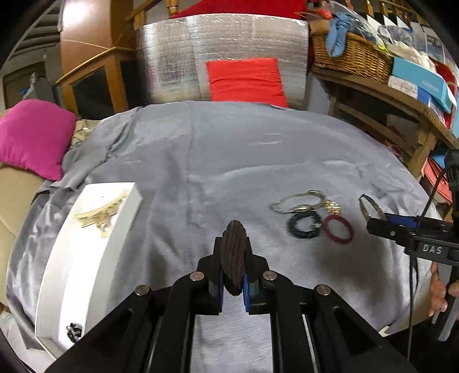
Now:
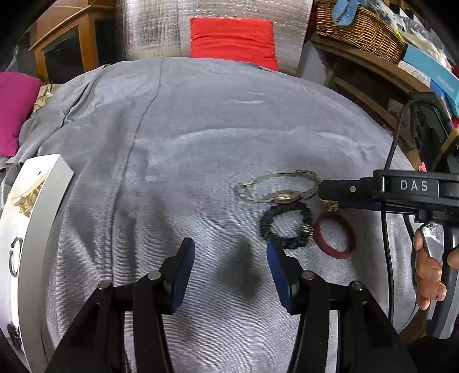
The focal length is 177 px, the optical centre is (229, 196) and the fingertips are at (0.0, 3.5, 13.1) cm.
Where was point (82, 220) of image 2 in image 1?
[162, 230]
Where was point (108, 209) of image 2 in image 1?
[183, 223]
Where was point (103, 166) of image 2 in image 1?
[169, 194]
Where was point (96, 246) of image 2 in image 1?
[177, 246]
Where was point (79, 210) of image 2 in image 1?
[159, 224]
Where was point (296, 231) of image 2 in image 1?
[311, 227]
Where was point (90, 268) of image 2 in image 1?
[174, 261]
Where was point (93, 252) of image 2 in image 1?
[176, 250]
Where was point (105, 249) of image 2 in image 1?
[185, 248]
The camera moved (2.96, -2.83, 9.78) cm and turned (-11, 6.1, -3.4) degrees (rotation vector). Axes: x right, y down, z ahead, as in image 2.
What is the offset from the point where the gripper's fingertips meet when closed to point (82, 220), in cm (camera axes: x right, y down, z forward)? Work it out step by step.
In image 1: (162, 230)
Lens distortion: too large to triangulate
Depth by eye ≈ 13.7 cm
Right of the camera ≈ -15.6 cm
Down from the camera ≈ 2.5 cm
From the fingertips = (right, down, depth) − fingertips = (-15.6, 2.5, 13.7) − (0.0, 3.5, 13.1) = (-15.6, -1.0, 0.6) cm
Between the fingers? no
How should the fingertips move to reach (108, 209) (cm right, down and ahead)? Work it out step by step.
In image 1: (183, 223)
Lens distortion: too large to triangulate
Depth by eye ≈ 15.8 cm
Right of the camera ≈ -13.1 cm
Down from the camera ≈ 1.4 cm
From the fingertips = (right, down, depth) − fingertips = (-13.1, 1.4, 15.8) − (0.0, 3.5, 13.1) = (-13.1, -2.1, 2.7) cm
Between the fingers? no
